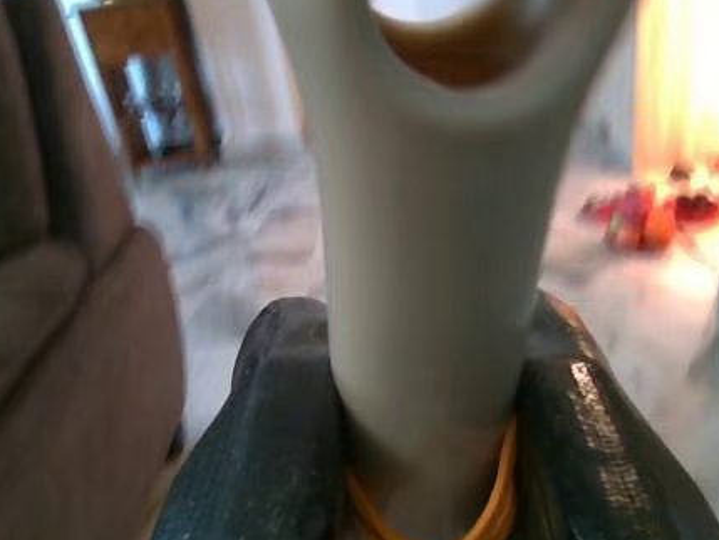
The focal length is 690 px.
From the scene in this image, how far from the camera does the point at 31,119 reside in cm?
90.7

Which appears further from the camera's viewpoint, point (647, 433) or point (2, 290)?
point (2, 290)

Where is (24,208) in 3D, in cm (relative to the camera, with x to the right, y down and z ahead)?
(-43.4, -7.9, 88.4)

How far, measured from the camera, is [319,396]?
0.07 m

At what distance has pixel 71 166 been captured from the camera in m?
0.96

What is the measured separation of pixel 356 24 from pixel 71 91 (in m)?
1.01

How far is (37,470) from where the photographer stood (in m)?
0.78

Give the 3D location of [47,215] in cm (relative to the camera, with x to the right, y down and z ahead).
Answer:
(-42.3, -7.4, 92.8)

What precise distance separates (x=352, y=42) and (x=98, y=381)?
0.89 metres

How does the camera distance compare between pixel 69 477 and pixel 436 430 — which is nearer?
pixel 436 430

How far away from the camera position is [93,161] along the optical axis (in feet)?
3.28

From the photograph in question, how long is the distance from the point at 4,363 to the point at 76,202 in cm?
28.1

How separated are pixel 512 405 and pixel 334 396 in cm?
1.9

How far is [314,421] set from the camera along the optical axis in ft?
0.21

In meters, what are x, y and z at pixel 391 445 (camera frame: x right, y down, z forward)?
(0.003, 0.018, 0.069)

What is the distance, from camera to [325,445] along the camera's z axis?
0.06 meters

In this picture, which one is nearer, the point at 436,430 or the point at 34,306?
the point at 436,430

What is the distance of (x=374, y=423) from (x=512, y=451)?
0.01 metres

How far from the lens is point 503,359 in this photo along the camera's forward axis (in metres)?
0.07

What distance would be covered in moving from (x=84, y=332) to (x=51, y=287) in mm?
72

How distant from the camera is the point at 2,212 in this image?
0.86 metres
